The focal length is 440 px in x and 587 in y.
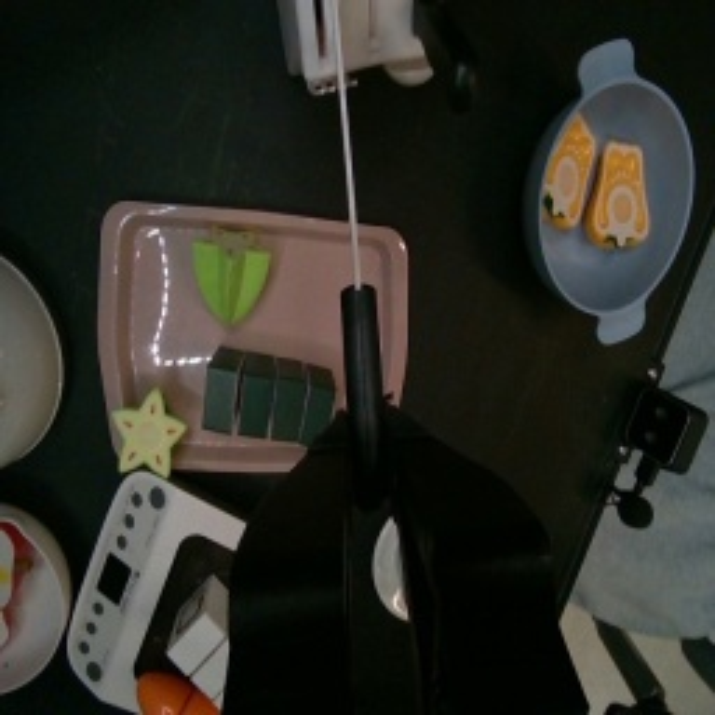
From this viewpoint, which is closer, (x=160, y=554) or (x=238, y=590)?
(x=238, y=590)

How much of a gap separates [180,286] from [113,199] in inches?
2.40

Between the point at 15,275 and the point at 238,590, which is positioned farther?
the point at 15,275

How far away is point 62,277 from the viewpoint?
30.5 centimetres

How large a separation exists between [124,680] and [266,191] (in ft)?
1.028

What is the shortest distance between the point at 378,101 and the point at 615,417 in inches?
11.78

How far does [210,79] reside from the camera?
291 mm

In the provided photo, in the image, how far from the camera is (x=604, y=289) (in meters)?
0.335

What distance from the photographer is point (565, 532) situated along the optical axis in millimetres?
422

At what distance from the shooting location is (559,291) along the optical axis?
1.018 feet

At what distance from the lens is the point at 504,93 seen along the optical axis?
32.1cm

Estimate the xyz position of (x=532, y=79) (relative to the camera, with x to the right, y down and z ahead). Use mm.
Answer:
(128, -156, 322)

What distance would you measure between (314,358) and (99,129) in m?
0.187

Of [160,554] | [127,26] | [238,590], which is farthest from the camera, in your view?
[160,554]

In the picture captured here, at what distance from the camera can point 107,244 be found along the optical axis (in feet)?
0.974

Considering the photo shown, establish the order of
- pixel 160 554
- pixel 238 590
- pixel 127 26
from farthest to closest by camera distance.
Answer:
pixel 160 554 → pixel 127 26 → pixel 238 590

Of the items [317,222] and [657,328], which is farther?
[657,328]

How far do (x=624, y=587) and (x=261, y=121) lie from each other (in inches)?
25.45

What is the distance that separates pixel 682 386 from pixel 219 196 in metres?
0.574

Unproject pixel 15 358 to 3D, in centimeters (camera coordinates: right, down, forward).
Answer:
(-22.0, -0.1, 27.8)

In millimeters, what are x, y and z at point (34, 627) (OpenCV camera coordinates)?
(-256, 158, 343)

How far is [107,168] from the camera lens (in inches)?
11.58

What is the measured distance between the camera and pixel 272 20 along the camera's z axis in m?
0.289
